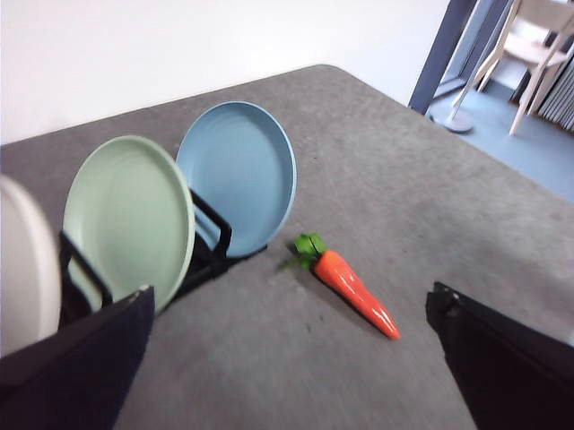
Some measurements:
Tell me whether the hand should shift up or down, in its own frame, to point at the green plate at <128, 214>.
Shift down.
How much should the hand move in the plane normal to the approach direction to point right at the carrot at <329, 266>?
Move the gripper 4.8 centimetres to the right and 18.4 centimetres down.
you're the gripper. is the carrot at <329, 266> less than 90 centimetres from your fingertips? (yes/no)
yes
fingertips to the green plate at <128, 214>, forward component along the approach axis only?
About 33.2 centimetres along the axis.
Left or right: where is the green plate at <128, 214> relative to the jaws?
Pretty sure it's left.
